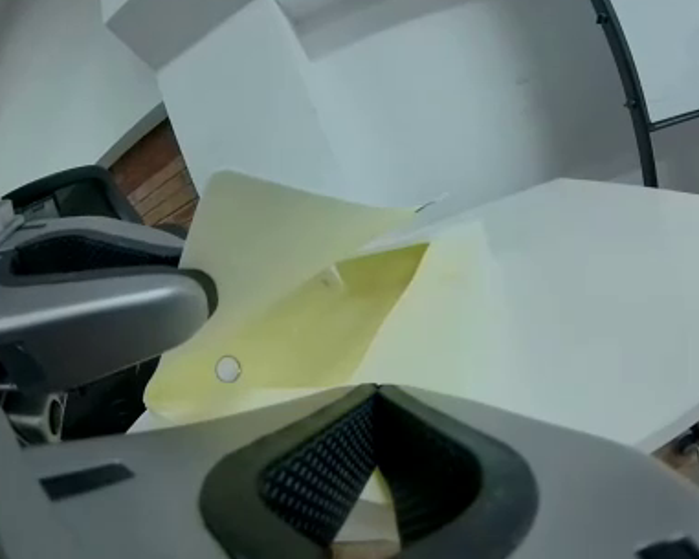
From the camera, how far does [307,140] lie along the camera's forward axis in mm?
603

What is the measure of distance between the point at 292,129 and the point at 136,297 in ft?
2.091

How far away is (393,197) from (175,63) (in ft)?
2.430

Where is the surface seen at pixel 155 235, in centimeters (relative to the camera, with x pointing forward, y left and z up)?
(11.6, 9.1, 1.8)

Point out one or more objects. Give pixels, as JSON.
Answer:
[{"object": "folder", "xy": [294, 301]}]

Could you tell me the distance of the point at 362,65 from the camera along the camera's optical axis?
646 millimetres

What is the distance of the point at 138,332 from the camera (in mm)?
79

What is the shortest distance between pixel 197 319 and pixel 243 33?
78.1 cm

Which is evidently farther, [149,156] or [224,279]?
[149,156]

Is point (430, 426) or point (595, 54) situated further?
point (595, 54)

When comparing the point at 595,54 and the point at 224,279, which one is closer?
the point at 224,279

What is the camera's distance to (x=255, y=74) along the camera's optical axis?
55.9cm

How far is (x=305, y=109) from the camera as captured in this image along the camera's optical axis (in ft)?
1.886

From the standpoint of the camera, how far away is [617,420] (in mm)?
99

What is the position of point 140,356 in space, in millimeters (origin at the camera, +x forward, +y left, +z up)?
(82, 69, -27)

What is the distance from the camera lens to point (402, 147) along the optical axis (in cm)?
71.8

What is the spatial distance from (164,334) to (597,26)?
1.162m

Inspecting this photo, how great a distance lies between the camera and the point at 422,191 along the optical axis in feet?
2.483
